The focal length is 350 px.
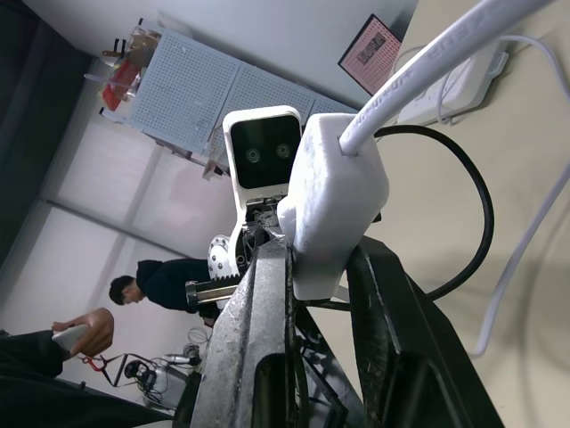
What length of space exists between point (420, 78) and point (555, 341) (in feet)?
0.70

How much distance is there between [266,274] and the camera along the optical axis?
0.242 feet

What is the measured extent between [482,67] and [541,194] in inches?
7.43

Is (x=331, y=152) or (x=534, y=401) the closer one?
(x=331, y=152)

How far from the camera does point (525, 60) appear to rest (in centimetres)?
33.3

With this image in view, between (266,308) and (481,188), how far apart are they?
21.4cm

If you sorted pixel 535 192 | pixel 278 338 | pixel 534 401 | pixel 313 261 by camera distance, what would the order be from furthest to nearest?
1. pixel 535 192
2. pixel 534 401
3. pixel 313 261
4. pixel 278 338

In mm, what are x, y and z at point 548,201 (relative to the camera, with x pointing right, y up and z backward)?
(182, 9, -236)

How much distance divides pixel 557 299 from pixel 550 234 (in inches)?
1.73

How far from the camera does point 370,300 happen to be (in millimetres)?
72

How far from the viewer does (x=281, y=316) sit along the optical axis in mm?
65

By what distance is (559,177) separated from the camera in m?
0.23

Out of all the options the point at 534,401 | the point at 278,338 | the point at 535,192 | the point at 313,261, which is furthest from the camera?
the point at 535,192

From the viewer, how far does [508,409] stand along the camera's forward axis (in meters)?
0.21

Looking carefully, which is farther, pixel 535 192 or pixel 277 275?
pixel 535 192

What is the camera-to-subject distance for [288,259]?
0.08 metres

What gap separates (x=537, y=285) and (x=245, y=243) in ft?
0.61

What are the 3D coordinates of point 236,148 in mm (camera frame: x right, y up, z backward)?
(-26, 39, -212)

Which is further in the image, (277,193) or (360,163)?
(277,193)

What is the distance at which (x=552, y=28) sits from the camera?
320mm

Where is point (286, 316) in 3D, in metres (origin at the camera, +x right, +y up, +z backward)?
(0.001, -0.019, -0.065)

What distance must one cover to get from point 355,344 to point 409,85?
0.179 feet

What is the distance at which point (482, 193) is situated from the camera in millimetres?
230
